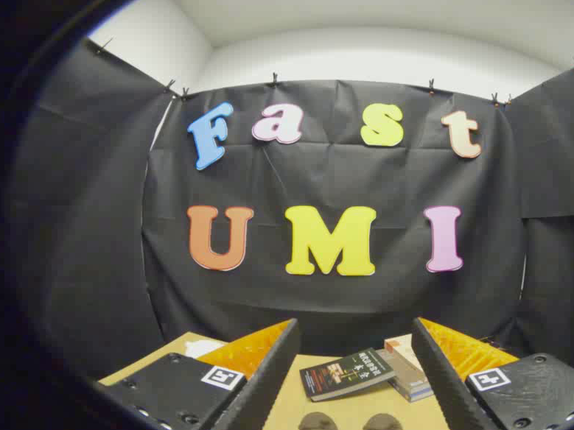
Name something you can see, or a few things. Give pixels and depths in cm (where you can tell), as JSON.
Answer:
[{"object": "tan tabletop", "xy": [288, 417]}, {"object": "dark book", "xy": [346, 373], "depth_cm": 52.3}]

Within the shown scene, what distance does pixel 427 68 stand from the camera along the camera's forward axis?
1007mm

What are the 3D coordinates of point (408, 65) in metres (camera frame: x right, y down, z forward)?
(0.641, -1.080, 1.043)

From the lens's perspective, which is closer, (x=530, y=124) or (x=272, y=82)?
(x=530, y=124)

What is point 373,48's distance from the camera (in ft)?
3.749

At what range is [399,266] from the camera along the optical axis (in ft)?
2.701

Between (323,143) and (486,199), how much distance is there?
79.9cm

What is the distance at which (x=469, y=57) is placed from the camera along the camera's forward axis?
94.6 centimetres

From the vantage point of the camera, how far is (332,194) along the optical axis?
0.946 meters

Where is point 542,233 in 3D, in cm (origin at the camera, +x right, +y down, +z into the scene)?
(105.7, 9.7, 55.9)

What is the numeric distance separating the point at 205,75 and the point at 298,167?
53.76 inches

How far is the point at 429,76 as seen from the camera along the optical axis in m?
0.988

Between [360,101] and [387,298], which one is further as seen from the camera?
[360,101]

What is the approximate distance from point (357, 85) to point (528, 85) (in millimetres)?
1385

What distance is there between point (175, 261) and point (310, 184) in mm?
787

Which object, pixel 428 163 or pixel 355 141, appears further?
pixel 355 141

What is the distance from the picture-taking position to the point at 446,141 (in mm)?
860

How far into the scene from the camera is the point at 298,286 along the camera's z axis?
0.915 meters
